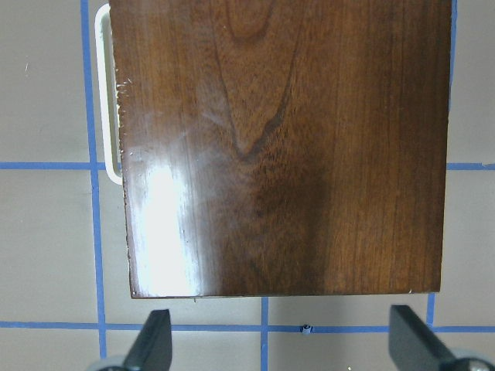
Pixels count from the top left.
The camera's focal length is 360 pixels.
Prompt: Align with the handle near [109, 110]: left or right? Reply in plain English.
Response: To line up with the handle near [109, 110], the gripper must shift left.

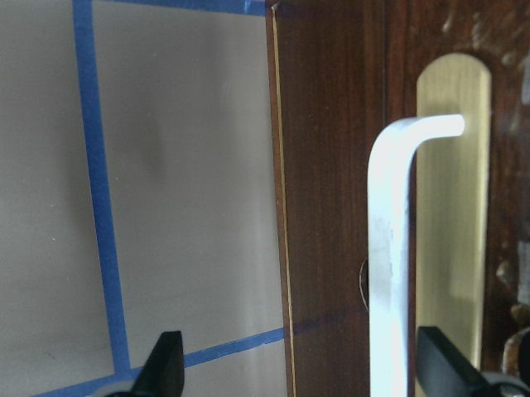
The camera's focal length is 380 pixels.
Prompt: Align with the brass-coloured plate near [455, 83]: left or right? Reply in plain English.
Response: To line up with the brass-coloured plate near [455, 83], the gripper must shift right.

